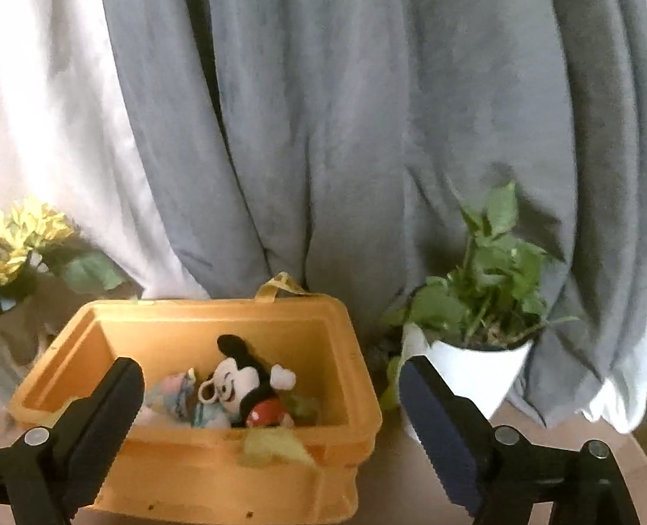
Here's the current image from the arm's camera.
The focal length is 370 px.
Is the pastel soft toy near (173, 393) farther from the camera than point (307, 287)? No.
